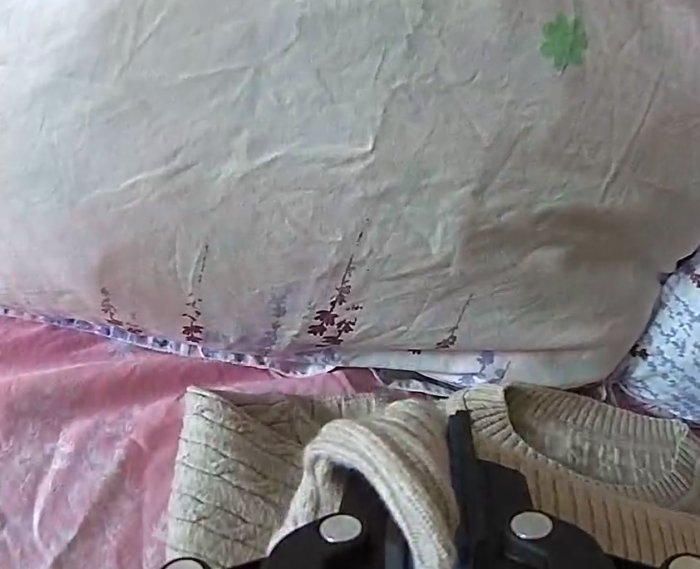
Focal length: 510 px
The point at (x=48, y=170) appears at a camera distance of 6.7 inches.
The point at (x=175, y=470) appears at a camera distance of 7.7 inches.
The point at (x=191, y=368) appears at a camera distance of 10.1 inches.
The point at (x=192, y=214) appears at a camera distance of 7.3 inches.
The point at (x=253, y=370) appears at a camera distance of 10.6 inches.
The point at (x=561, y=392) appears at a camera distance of 11.0 inches.
